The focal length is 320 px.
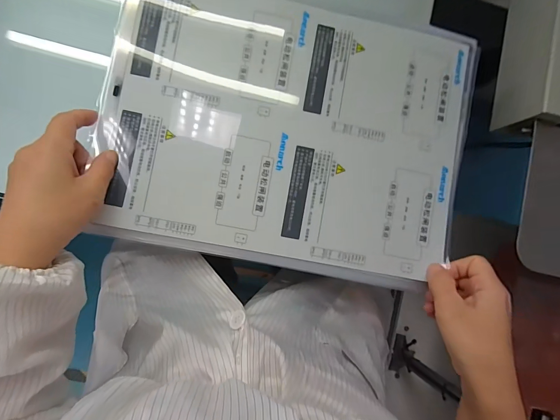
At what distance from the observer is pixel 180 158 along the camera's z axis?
319mm

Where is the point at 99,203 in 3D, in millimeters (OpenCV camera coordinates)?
(-157, -6, 263)

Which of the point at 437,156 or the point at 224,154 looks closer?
the point at 224,154

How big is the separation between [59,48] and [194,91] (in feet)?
1.13

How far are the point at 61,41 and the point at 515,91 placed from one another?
674mm

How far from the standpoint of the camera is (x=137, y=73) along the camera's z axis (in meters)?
0.31

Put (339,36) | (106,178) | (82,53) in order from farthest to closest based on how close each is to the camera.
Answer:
1. (82,53)
2. (339,36)
3. (106,178)

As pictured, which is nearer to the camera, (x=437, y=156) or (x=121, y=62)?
(x=121, y=62)

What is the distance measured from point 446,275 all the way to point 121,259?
38.5 centimetres

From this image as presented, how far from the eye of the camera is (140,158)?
310mm

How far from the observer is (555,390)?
80.8cm

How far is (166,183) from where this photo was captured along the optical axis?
316 mm

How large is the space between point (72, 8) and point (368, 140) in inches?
20.41

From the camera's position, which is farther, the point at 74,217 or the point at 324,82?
the point at 324,82

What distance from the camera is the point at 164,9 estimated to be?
32.1 centimetres

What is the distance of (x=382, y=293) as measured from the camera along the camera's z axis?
0.49m

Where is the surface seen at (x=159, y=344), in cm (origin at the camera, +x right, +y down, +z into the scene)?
(-11.4, 12.7, 29.2)

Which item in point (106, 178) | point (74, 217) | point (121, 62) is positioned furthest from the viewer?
point (121, 62)

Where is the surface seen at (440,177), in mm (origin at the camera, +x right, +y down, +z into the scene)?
(174, -36, 370)

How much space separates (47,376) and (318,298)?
0.942 feet

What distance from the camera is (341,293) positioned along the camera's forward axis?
0.43 meters

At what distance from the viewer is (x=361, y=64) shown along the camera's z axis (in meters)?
0.36

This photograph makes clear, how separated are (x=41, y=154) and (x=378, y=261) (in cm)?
32.5
